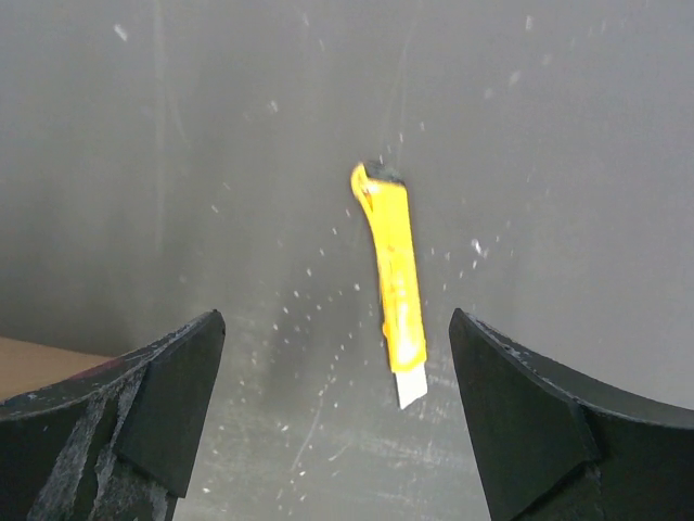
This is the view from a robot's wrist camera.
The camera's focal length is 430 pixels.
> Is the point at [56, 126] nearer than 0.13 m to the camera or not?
No.
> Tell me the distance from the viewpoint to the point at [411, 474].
Roughly 0.254 m.
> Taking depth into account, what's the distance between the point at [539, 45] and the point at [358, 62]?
Roughly 0.129 m.
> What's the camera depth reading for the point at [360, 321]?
Roughly 0.264 m.
